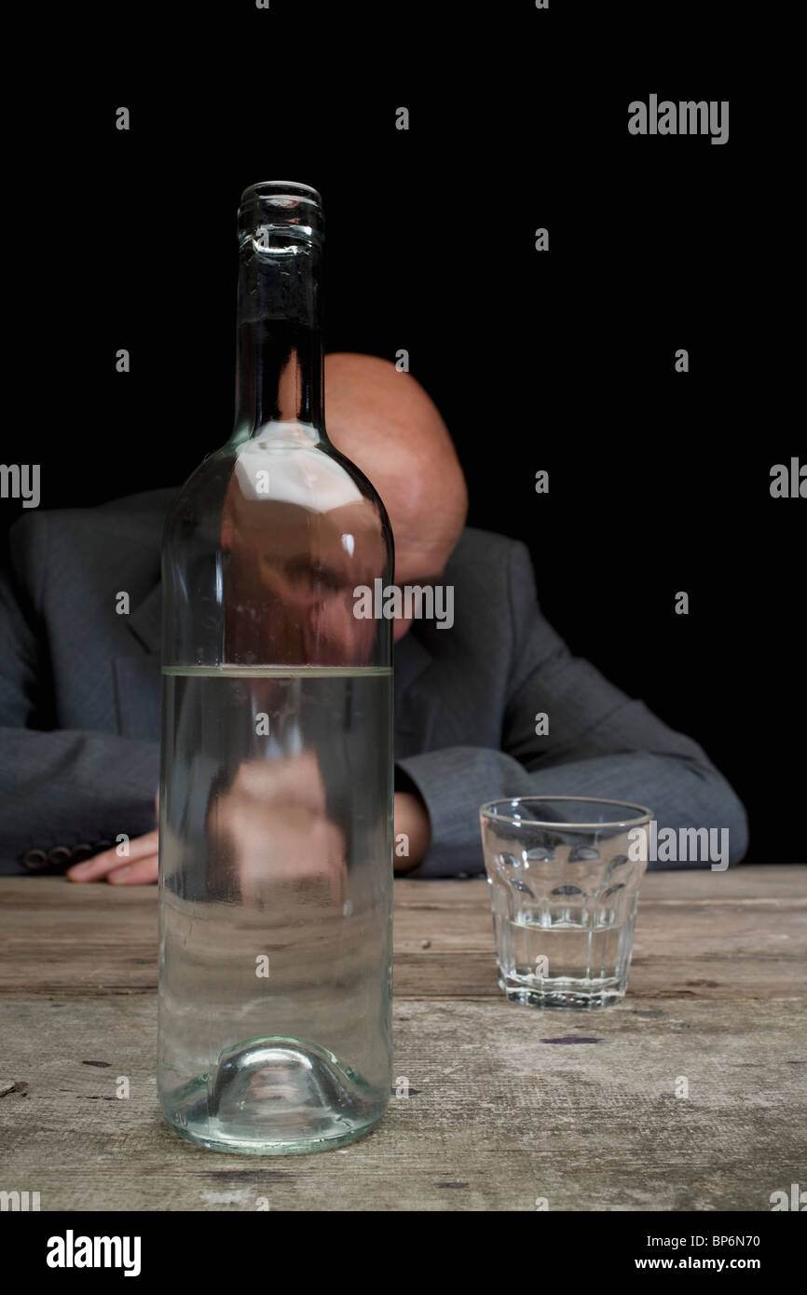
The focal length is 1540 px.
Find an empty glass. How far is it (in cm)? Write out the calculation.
Location: (565, 895)
Edge pixels: (562, 797), (565, 1006)
Size in the image = √((565 - 562)² + (1006 - 797)²) = 209 px
True size ≈ 8.6 cm
Depth = focal length · true size / size in the image = 1540 · 8.6 / 209 = 63.4 cm
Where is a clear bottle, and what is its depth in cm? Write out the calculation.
Location: (275, 741)
Edge pixels: (275, 1152), (282, 182)
Size in the image = √((282 - 275)² + (1152 - 182)²) = 970 px
True size ≈ 30.4 cm
Depth = focal length · true size / size in the image = 1540 · 30.4 / 970 = 48.3 cm
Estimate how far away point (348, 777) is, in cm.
48.3
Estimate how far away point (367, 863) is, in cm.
48.4
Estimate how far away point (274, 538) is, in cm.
48.4
